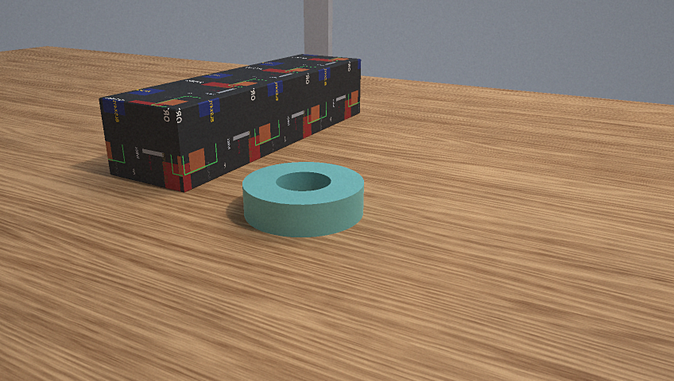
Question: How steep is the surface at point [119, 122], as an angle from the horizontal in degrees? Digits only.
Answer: 90

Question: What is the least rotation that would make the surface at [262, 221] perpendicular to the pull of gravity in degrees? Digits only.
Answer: 90

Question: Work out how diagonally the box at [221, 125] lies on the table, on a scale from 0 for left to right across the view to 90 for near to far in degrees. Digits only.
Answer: 61

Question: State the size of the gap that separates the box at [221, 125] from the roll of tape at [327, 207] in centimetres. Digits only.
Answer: 4.6

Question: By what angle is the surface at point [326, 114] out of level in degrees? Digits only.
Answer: 90

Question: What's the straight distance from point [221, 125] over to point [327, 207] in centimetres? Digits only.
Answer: 12.1

